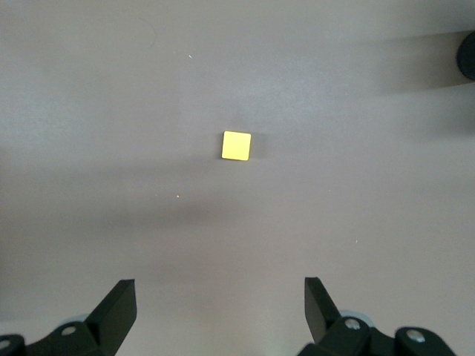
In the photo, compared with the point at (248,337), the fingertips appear higher.
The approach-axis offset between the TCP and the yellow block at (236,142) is 0.375 metres.
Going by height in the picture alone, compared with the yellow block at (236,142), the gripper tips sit lower.
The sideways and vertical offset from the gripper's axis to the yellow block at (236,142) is 0.009 metres to the right and 0.084 metres up.
